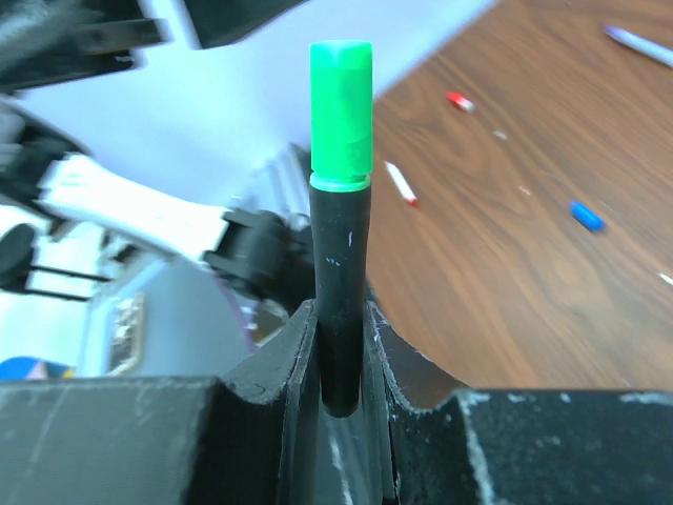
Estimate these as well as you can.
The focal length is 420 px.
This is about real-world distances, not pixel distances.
1. How far is the spot at pixel 63,274 away from the spot at pixel 329,20?
Just about 220.6 cm.
2. Which has more distance from the camera: the spot at pixel 133,61 or the spot at pixel 309,268?
I'd go with the spot at pixel 309,268.
3. Order the spot at pixel 329,20 and the spot at pixel 82,309 by distance to the camera: which is closest?
Pretty sure it's the spot at pixel 329,20.
4. Depth-wise, the spot at pixel 253,377 or the spot at pixel 63,274: which comes first?
The spot at pixel 253,377.
5. Camera distance of the spot at pixel 441,176?
Approximately 49.8 cm.
6. Give an estimate of the distance between the spot at pixel 82,309 and the spot at pixel 441,176.
approx 264.5 cm
